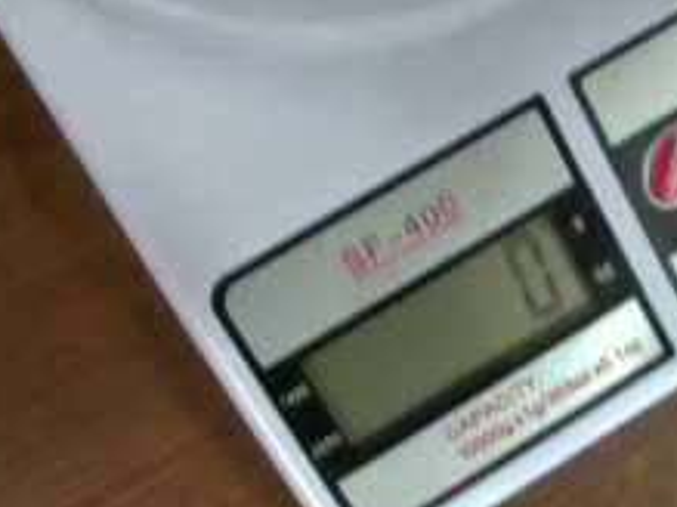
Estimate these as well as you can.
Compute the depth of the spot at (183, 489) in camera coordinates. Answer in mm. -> 197
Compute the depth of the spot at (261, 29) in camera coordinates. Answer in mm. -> 166
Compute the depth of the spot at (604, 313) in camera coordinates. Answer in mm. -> 182
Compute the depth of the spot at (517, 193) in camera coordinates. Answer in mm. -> 179
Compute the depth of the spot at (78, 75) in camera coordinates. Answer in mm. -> 175
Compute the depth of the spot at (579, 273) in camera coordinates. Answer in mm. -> 181
